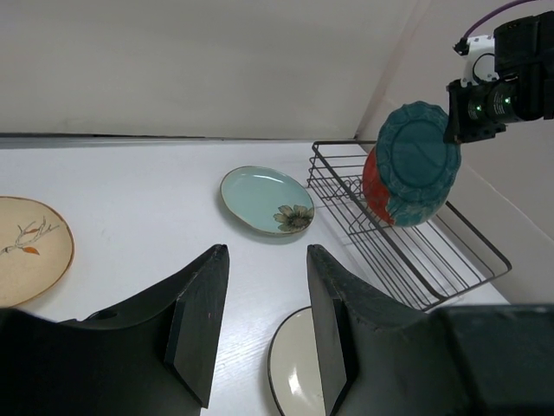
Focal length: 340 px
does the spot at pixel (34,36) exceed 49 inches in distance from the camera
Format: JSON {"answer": false}
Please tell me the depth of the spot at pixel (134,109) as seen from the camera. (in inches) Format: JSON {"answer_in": 26.9}
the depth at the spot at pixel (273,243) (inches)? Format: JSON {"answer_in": 24.9}
